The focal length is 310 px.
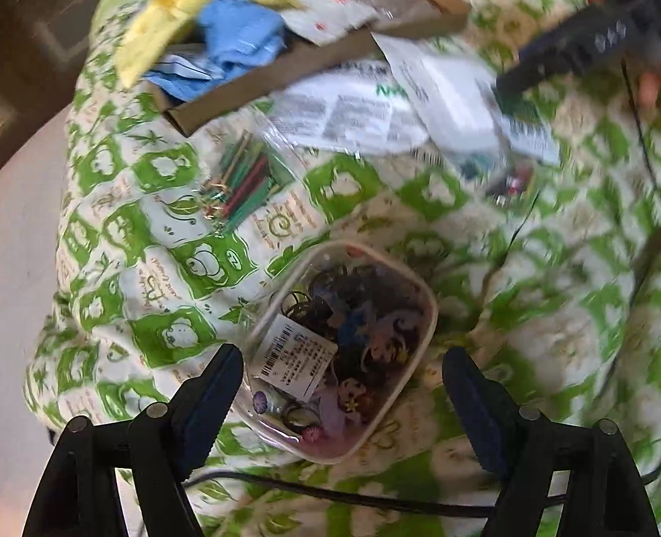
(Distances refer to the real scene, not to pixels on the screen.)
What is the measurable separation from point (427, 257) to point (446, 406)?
88 mm

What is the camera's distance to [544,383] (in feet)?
0.289

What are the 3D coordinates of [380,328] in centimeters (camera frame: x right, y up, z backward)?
(2.1, -2.6, -12.8)

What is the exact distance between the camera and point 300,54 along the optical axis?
0.176 m

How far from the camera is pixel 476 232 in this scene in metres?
0.182

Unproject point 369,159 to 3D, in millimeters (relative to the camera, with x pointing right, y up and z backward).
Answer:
(25, 69, -184)

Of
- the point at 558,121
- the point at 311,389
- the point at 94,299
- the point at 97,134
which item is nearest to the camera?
the point at 311,389

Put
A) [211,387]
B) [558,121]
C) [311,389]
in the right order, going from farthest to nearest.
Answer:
[558,121] > [311,389] > [211,387]

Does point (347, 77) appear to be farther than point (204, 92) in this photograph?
Yes

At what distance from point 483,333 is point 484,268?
51mm

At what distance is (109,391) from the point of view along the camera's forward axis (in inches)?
4.80

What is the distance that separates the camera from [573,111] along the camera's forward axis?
17.6 cm

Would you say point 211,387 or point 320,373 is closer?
point 211,387

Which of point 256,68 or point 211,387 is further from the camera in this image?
point 256,68

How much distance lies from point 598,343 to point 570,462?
8.3cm

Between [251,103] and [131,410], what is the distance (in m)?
0.211

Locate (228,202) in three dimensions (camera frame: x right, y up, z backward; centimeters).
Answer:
(-5.9, 3.8, -16.8)

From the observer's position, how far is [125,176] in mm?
167

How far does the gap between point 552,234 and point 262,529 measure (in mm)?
250

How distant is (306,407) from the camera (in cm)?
11.9

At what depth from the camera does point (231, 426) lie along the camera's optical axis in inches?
5.28

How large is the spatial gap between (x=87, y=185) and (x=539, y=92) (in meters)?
0.388

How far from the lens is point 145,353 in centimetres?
12.9
